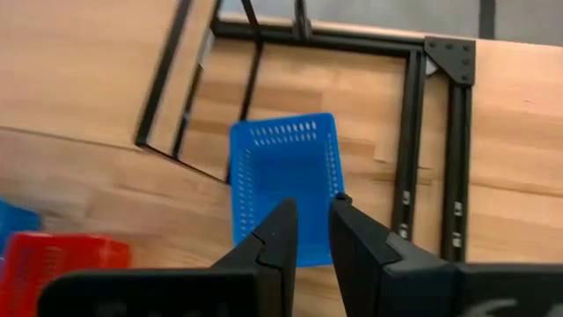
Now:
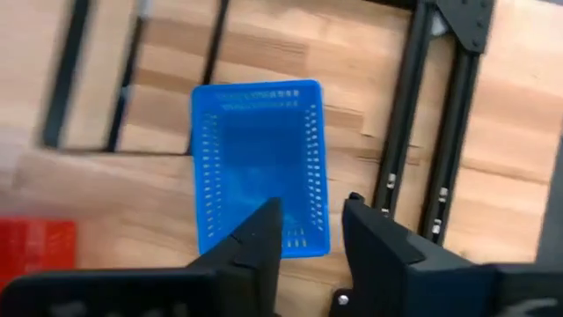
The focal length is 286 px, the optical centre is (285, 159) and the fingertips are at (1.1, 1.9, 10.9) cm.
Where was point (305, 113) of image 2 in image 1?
[323, 141]
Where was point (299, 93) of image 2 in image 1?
[316, 124]
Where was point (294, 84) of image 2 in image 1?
[311, 116]
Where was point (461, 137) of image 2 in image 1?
[467, 156]
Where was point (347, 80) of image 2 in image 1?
[358, 117]
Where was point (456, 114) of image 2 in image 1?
[459, 136]
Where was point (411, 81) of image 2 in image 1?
[413, 112]
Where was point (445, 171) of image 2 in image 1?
[456, 187]
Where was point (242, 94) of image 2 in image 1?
[270, 128]
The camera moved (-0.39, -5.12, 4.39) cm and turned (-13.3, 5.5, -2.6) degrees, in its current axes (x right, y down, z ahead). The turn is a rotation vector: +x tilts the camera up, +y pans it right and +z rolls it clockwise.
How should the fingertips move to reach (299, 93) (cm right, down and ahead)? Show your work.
Same point in image 1: (316, 124)
Lens distortion: small
Without the rotation = (316, 124) rotated by (13.3, -5.5, 2.6) degrees = (292, 55)
Shift in y = 55 − 93 = -38 px
Pixels from centre = 55 − 159 = -104 px
Depth = (focal length × move down − pixels from centre × move ahead) / shift = (286 × (-5.12) − (-104) × 4.39) / (-38) = (-1464.32 − (-456.56)) / (-38) = -1007.76 / (-38) = 26.5 cm
Right of the camera = (x − centre x) × depth / focal length = (299 − 285) × 26.5 / 286 = 1.3 cm
Down from the camera = (y − centre y) × depth / focal length = (93 − 159) × 26.5 / 286 = -6.1 cm
From the fingertips = (right, down, depth) − fingertips = (1.3, -6.1, 26.5) − (1.1, 1.9, 10.9) = (0.2, -8.0, 15.6) cm
Is that point where the fingertips would close? no
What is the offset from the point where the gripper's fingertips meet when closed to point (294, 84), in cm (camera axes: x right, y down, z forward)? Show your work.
Same point in image 1: (311, 116)
Lens distortion: small
Without the rotation = (311, 116) rotated by (13.3, -5.5, 2.6) degrees = (288, 45)
Shift in y = 45 − 84 = -39 px
Pixels from centre = 45 − 159 = -114 px
Depth = (focal length × move down − pixels from centre × move ahead) / shift = (286 × (-5.12) − (-114) × 4.39) / (-39) = (-1464.32 − (-500.46)) / (-39) = -963.86 / (-39) = 24.7 cm
Right of the camera = (x − centre x) × depth / focal length = (294 − 285) × 24.7 / 286 = 0.8 cm
Down from the camera = (y − centre y) × depth / focal length = (84 − 159) × 24.7 / 286 = -6.5 cm
From the fingertips = (right, down, depth) − fingertips = (0.8, -6.5, 24.7) − (1.1, 1.9, 10.9) = (-0.3, -8.4, 13.8) cm
Is that point where the fingertips would close? no
